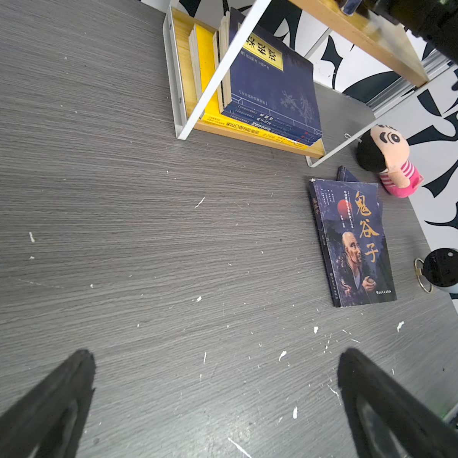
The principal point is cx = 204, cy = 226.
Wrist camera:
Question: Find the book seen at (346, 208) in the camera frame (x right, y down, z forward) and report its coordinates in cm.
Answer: (24.4, -1.7, 47.5)

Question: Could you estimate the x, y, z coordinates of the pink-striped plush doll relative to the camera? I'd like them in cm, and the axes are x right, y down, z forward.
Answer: (37.2, -14.9, 57.1)

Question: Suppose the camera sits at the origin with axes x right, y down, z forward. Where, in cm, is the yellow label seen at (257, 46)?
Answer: (6.2, -23.5, 37.5)

